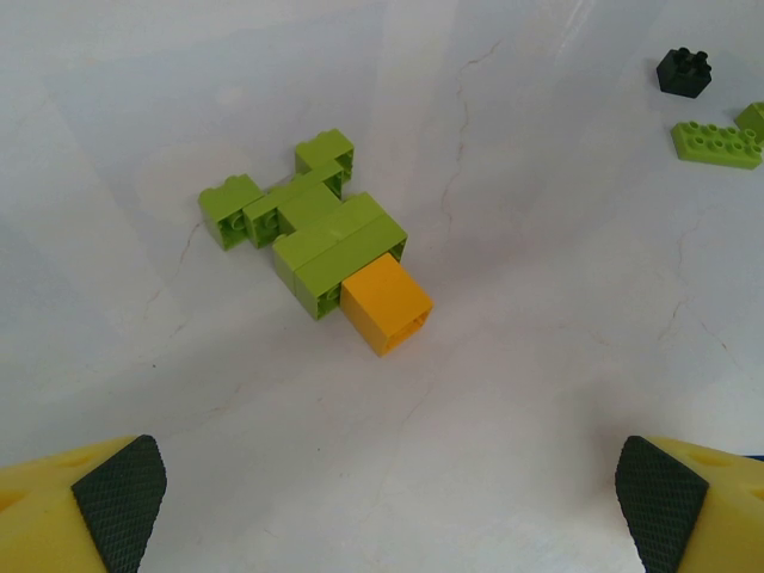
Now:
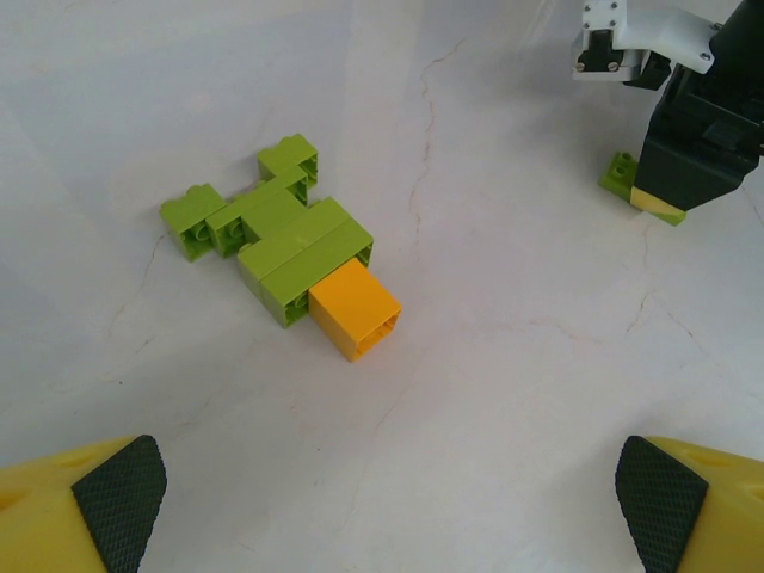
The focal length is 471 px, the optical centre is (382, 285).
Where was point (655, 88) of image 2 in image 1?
[694, 97]
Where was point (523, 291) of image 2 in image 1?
[554, 294]
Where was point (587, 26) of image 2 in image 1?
moved
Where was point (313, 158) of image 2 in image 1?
[349, 153]
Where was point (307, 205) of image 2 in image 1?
[342, 199]
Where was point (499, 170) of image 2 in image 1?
[533, 171]
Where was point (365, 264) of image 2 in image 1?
[398, 259]
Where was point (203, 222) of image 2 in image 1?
[240, 212]
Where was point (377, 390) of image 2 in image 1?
[405, 386]
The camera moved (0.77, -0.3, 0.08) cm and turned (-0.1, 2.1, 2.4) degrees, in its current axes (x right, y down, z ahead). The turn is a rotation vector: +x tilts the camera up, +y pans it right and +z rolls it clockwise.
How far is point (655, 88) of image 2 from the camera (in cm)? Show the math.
Match in image 1: (694, 97)
Lens distortion: small
With the camera's turn undone = (694, 97) rotated by (0.1, -2.1, -2.4) degrees = (662, 88)
Parallax in x = 662 - 655 = 7 px, too small to triangulate
Depth by eye ≈ 40.3 cm
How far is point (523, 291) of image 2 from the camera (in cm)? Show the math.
Match in image 1: (554, 294)
Lens distortion: small
With the camera's turn undone = (554, 294) rotated by (0.1, -2.1, -2.4) degrees = (535, 286)
Parallax in x = 535 - 523 = 12 px
Pixels from centre = 535 - 382 = 153 px
Depth = (focal length × move right - pixels from centre × move ahead) / parallax = (471 × 0.77 - 153 × 0.08) / 12 = (362.67 - 12.24) / 12 = 350.43 / 12 = 29.2 cm
